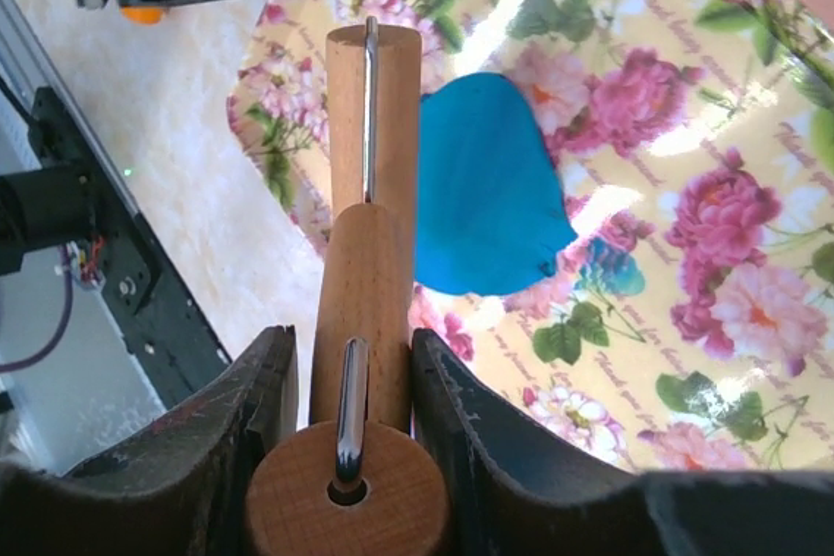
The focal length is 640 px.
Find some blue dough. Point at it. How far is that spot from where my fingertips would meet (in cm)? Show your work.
Where the fingertips would meet: at (354, 338), depth ≈ 14.9 cm
Blue dough: at (493, 225), depth ≈ 26.3 cm
Forward = object depth - fingertip depth = 26.3 - 14.9 = 11.4 cm
Right of the fingertips ≈ 5.4 cm
Down from the fingertips ≈ -3.1 cm
Total distance = √(forward² + right² + down²) = √(11.4² + 5.4² + (-3.1)²) = 13.0 cm
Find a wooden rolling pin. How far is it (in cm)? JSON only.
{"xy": [346, 499], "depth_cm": 8.2}
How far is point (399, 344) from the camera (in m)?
0.130
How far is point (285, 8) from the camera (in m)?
0.308
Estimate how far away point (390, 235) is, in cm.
15.9
